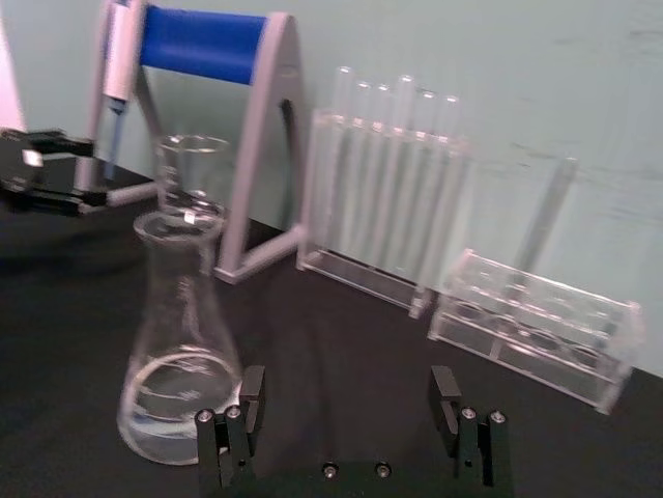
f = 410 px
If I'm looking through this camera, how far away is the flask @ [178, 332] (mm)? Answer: 229 millimeters
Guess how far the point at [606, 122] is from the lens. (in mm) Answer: 348 millimeters
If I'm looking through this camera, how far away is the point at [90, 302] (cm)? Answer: 38.7 centimeters
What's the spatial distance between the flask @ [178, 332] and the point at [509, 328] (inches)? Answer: 13.0 inches
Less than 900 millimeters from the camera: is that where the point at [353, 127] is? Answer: Yes
